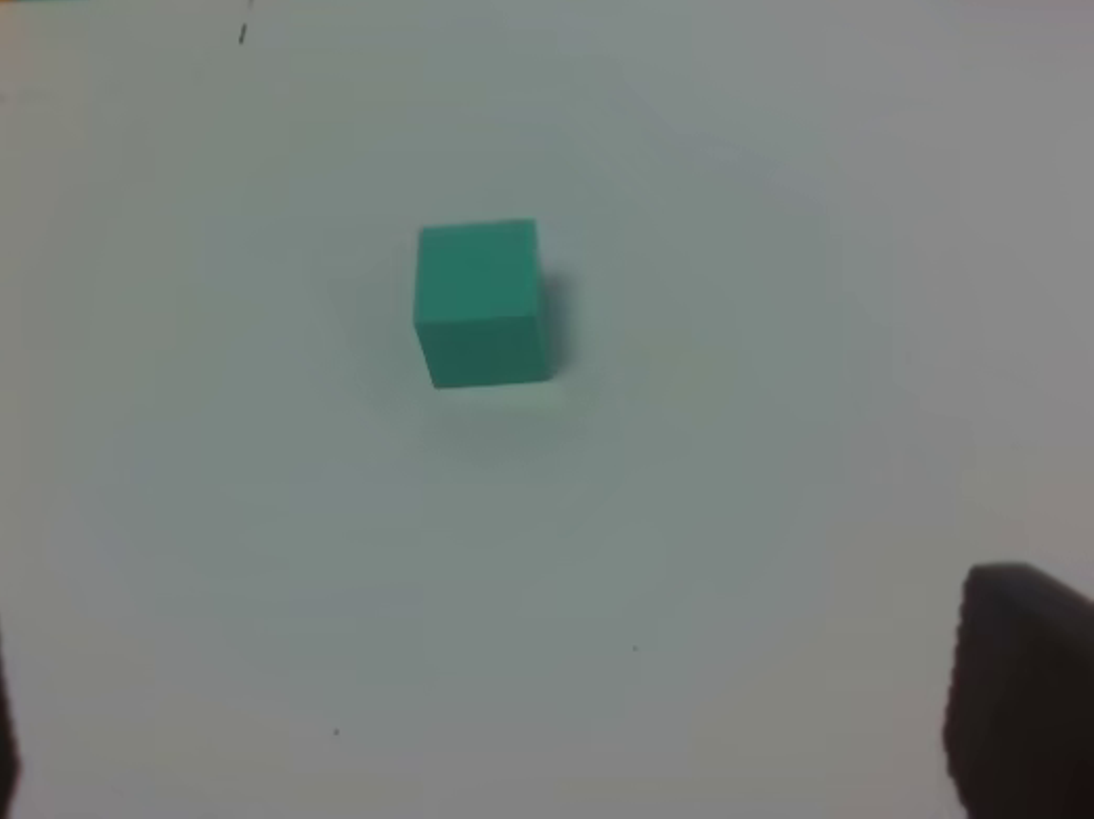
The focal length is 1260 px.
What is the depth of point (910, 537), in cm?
36.7
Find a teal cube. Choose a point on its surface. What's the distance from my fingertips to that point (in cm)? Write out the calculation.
Where the fingertips would meet: pixel (468, 648), depth ≈ 12.0 cm
Teal cube: pixel (480, 300), depth ≈ 40.3 cm
Forward = object depth - fingertip depth = 40.3 - 12.0 = 28.3 cm
Right of the fingertips ≈ 1.5 cm
Down from the fingertips ≈ -3.8 cm
Straight-line distance = √(forward² + right² + down²) = √(28.3² + 1.5² + (-3.8)²) = 28.6 cm
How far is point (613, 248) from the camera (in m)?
0.458
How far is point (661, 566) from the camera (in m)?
0.374
